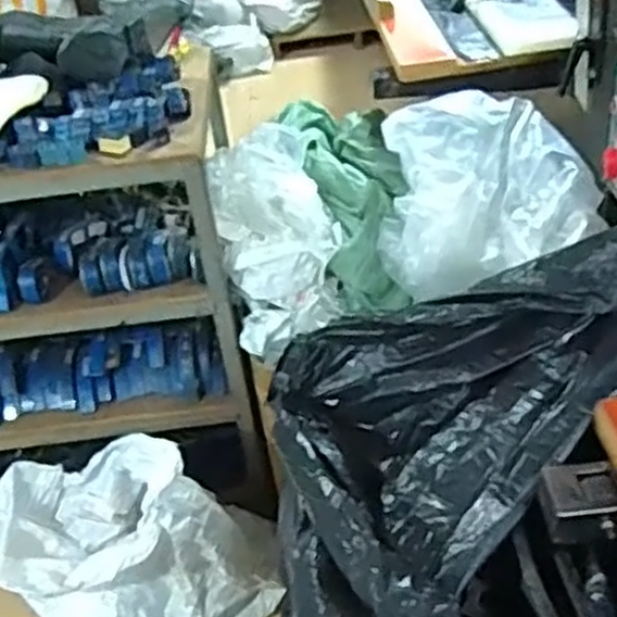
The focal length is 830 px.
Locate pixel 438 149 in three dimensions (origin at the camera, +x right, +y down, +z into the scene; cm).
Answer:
(24.4, -29.6, 159.1)

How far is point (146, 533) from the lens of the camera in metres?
1.510

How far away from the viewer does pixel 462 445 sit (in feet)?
3.196

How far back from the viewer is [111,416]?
6.074 feet

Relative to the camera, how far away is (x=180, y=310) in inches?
66.07

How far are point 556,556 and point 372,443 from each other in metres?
0.297

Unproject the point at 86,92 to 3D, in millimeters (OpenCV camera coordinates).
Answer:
(-428, -413, 1657)

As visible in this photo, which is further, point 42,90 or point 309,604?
point 42,90

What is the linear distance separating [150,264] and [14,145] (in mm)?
324

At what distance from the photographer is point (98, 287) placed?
5.454 feet

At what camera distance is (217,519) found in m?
1.551

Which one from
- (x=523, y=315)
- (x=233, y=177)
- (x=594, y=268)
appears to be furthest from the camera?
(x=233, y=177)

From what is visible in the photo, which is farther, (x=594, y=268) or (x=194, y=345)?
(x=194, y=345)

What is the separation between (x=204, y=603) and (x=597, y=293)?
1.179 meters

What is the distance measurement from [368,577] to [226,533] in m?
0.787

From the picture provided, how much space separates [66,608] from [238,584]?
1.174 ft

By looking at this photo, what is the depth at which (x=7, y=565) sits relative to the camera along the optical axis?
1.586 m

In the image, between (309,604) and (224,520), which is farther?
(224,520)

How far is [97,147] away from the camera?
1.509m

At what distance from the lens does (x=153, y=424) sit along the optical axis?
72.15 inches

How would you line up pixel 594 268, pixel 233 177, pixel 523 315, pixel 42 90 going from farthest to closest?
pixel 233 177
pixel 42 90
pixel 523 315
pixel 594 268

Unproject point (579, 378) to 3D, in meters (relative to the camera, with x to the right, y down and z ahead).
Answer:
(0.302, 0.078, 0.916)

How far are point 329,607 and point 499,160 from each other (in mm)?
1024
